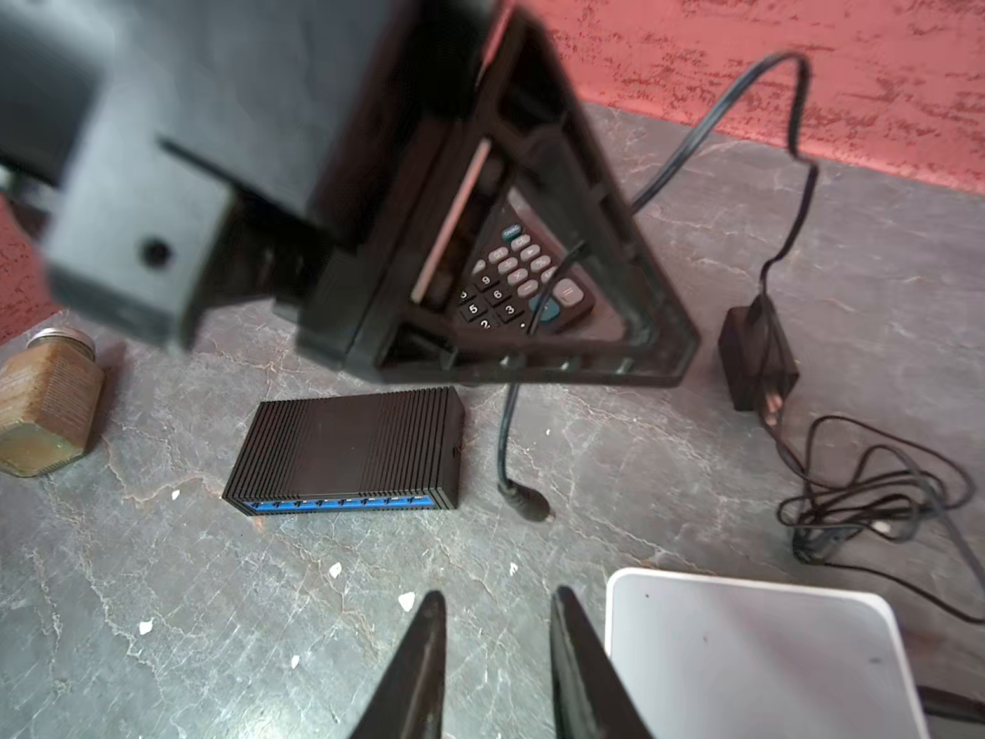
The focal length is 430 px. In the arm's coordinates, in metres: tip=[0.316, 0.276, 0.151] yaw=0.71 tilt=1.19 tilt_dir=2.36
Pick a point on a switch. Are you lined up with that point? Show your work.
Switch: pixel (344, 448)
Spot straight below the gripper: (546, 691)
Error right in the image ≈ -0.111 m
Error up in the image ≈ 0.115 m
Image right, in the arm's axes = (cos(yaw), sin(yaw)) = (cos(0.71), sin(0.71)) = (0.758, 0.652)
Image up, in the arm's axes = (-sin(yaw), cos(yaw)) = (-0.652, 0.758)
Move = error right * image right + error up * image up = -0.111 * (0.758, 0.652) + 0.115 * (-0.652, 0.758) = (-0.159, 0.015) m
Target = tip + move = (0.316, 0.276) + (-0.159, 0.015) = (0.157, 0.291) m
Distance to move = sqrt((-0.159)^2 + 0.015^2) = 0.160 m
Lined up (within 0.02 m)? 0.160 >= 0.02, so no
